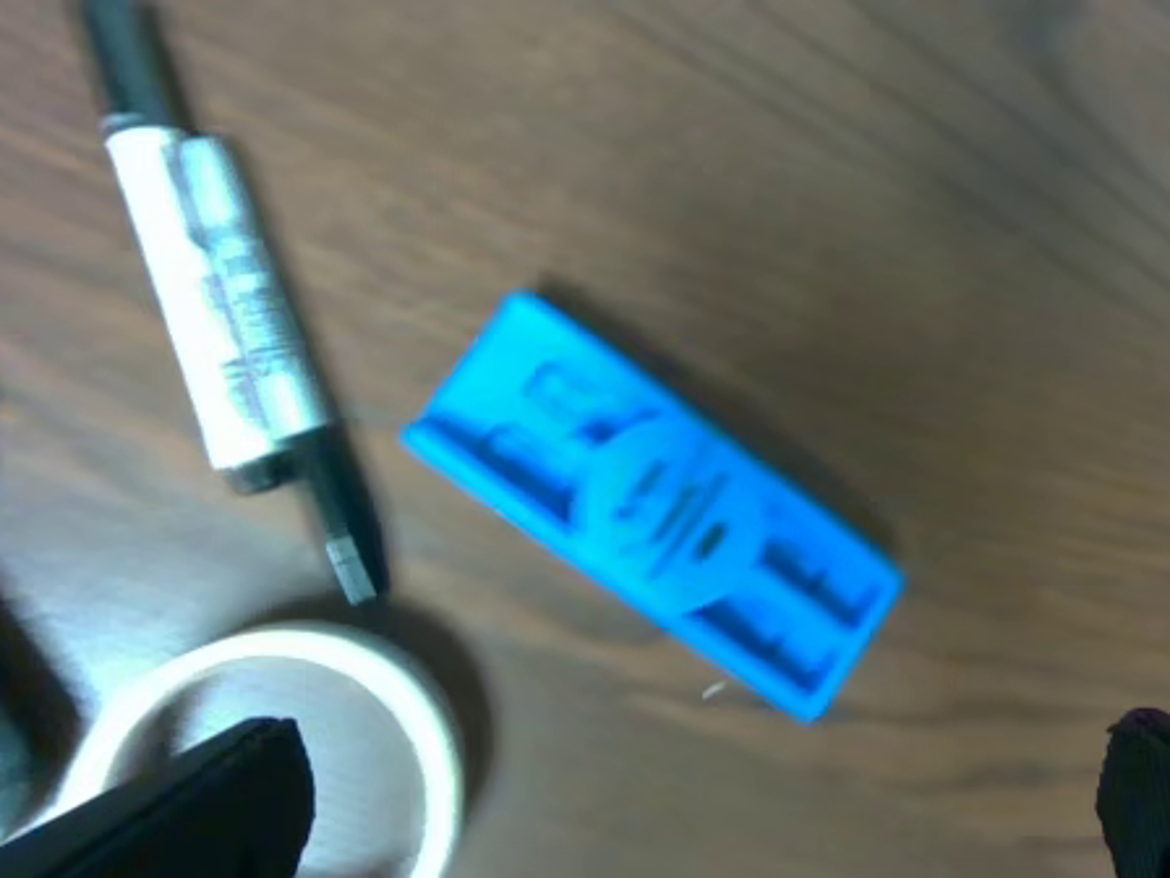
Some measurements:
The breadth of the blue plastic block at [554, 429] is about 5.2 centimeters.
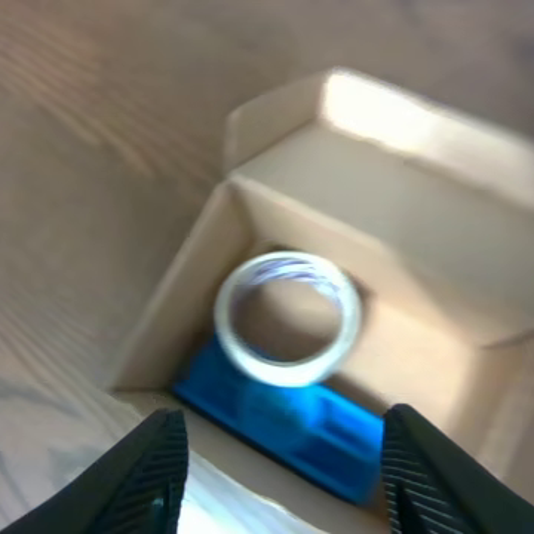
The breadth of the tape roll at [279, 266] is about 9.5 centimeters.
